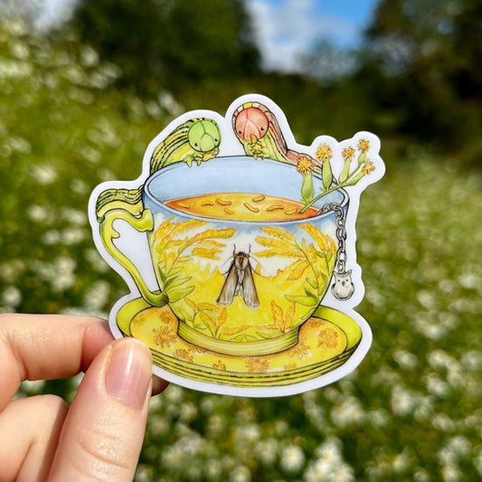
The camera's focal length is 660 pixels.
For the teacup sticker at column 241, row 252, the width is 0.073 m.
